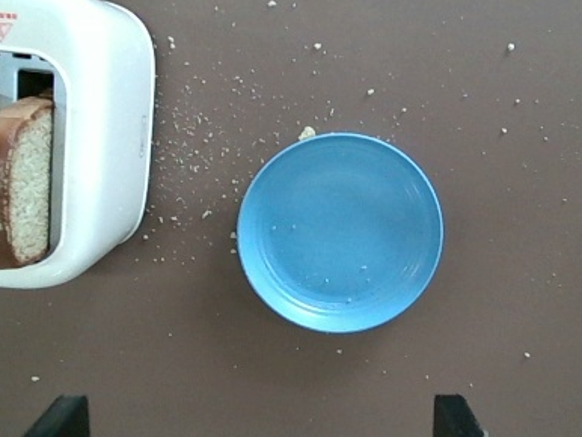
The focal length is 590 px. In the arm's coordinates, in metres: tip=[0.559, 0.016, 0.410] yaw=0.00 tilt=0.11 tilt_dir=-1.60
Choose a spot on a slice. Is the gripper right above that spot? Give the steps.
Slice: at (12, 189)
Spot straight below the gripper: (290, 171)
Offset right in the picture ≈ -0.162 m
Offset up in the picture ≈ 0.027 m (as if seen from straight overhead; perspective puts the point's pixel below the landing spot)
Picture right, in the arm's axes = (cos(yaw), sin(yaw)) = (cos(0.00), sin(0.00)) = (1.000, 0.000)
Picture up, in the arm's axes = (-sin(yaw), cos(yaw)) = (0.000, 1.000)
Move = offset right × picture right + offset up × picture up = -0.162 × (1.000, 0.000) + 0.027 × (0.000, 1.000) = (-0.162, 0.027) m
New position = tip + move = (0.559, 0.016) + (-0.162, 0.027) = (0.397, 0.043) m
Length of the move = √((-0.162)² + 0.027²) = 0.164 m
Lined up (within 0.02 m)? 0.164 ≥ 0.02, so no
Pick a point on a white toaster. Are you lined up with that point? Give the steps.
White toaster: at (29, 36)
Spot straight below the gripper: (290, 171)
Offset right in the picture ≈ -0.170 m
Offset up in the picture ≈ 0.120 m
Picture right, in the arm's axes = (cos(yaw), sin(yaw)) = (cos(0.00), sin(0.00)) = (1.000, 0.000)
Picture up, in the arm's axes = (-sin(yaw), cos(yaw)) = (0.000, 1.000)
Move = offset right × picture right + offset up × picture up = -0.170 × (1.000, 0.000) + 0.120 × (0.000, 1.000) = (-0.170, 0.120) m
New position = tip + move = (0.559, 0.016) + (-0.170, 0.120) = (0.389, 0.136) m
Length of the move = √((-0.170)² + 0.120²) = 0.208 m
Lined up (within 0.02 m)? 0.208 ≥ 0.02, so no
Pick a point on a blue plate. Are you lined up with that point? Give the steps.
Blue plate: at (341, 217)
Spot straight below the gripper: (290, 171)
Offset right in the picture ≈ 0.048 m
Offset up in the picture ≈ -0.048 m
Picture right, in the arm's axes = (cos(yaw), sin(yaw)) = (cos(0.00), sin(0.00)) = (1.000, 0.000)
Picture up, in the arm's axes = (-sin(yaw), cos(yaw)) = (0.000, 1.000)
Move = offset right × picture right + offset up × picture up = 0.048 × (1.000, 0.000) + (-0.048) × (0.000, 1.000) = (0.048, -0.048) m
New position = tip + move = (0.559, 0.016) + (0.048, -0.048) = (0.607, -0.032) m
Length of the move = √(0.048² + (-0.048)²) = 0.068 m
Lined up (within 0.02 m)? 0.068 ≥ 0.02, so no
